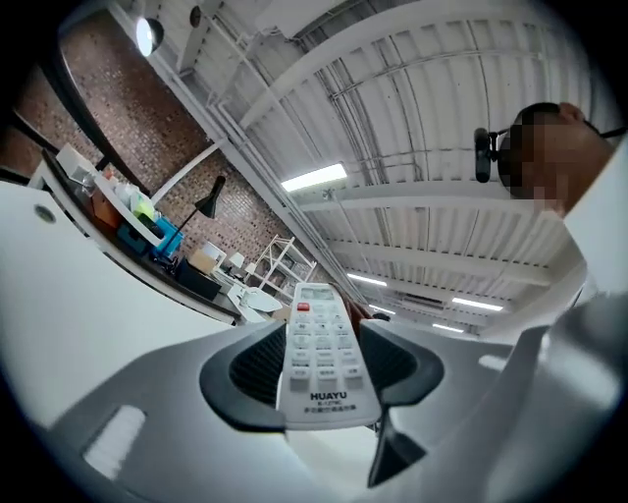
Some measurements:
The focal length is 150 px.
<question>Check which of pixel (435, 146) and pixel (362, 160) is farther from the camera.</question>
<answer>Pixel (362, 160) lies farther out.</answer>
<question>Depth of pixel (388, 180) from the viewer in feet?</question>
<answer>Estimated at 6.6 feet.</answer>
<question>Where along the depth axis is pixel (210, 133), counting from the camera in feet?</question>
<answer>Roughly 6.4 feet from the viewpoint.</answer>
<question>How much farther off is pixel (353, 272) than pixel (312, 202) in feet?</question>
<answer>That's about 7.1 feet.</answer>
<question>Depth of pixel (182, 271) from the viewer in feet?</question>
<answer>Estimated at 1.6 feet.</answer>
